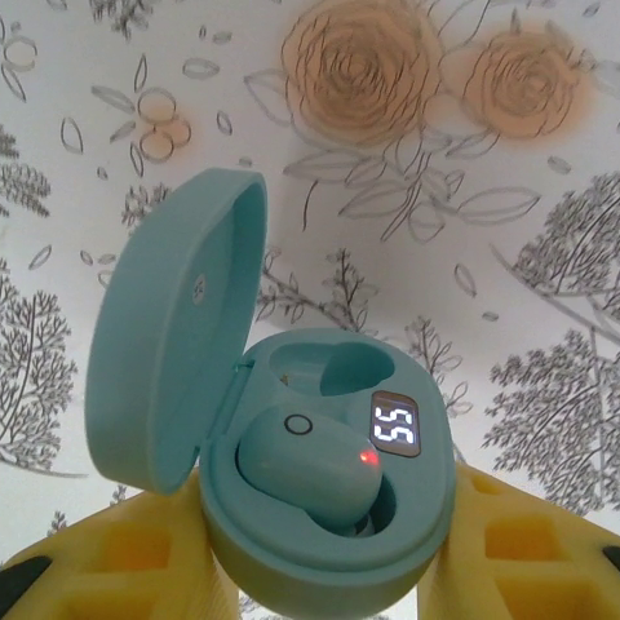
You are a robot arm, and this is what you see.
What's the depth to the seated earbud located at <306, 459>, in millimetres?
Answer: Depth: 67 millimetres.
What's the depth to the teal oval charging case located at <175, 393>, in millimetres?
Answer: Depth: 72 millimetres.
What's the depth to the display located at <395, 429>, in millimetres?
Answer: Depth: 81 millimetres.
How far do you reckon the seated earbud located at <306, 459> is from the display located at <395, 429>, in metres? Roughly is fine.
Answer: ~0.02 metres
